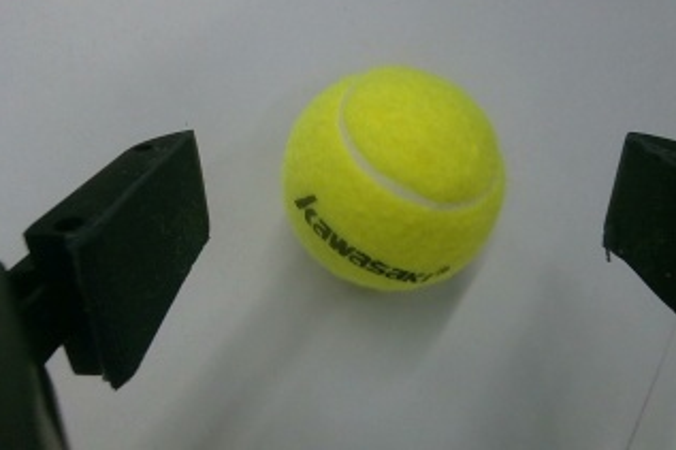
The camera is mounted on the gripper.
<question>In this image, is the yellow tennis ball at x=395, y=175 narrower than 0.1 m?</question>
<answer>Yep.</answer>
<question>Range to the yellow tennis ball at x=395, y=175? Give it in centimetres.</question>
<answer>11.0 cm.</answer>
